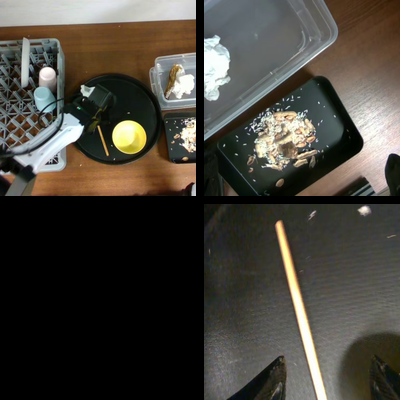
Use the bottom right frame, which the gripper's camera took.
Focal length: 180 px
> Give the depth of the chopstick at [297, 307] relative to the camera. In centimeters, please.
15.4 centimetres
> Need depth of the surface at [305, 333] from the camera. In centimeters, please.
15.6 centimetres
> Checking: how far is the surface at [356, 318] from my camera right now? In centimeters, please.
15.6 centimetres
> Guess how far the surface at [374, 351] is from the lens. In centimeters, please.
16.0 centimetres
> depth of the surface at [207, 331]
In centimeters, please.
15.4 centimetres
